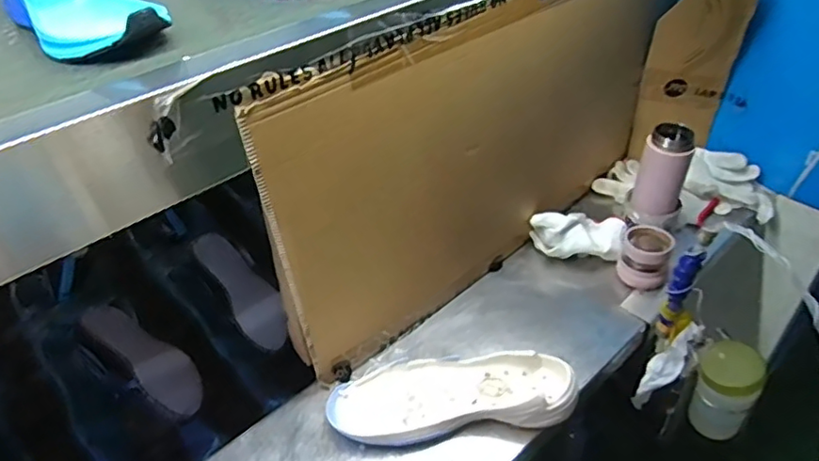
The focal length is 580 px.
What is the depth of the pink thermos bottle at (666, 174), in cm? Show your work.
Endpoints: (676, 122), (649, 215)
Actual size ≈ 14.2 cm
Apparent size = √((676 − 649)² + (215 − 122)²) = 97 px
Distance = focal length × actual size ÷ apparent size = 580 × 14.2 ÷ 97 = 84.9 cm
